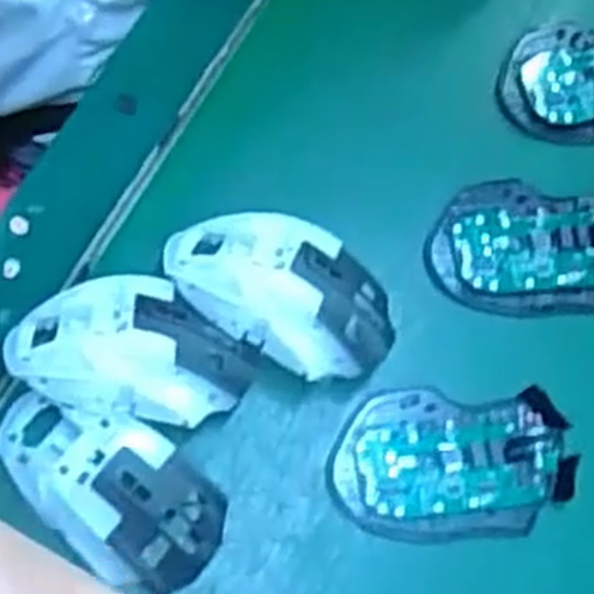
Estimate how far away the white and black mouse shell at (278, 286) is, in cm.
53.3
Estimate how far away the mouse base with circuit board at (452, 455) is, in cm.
52.7
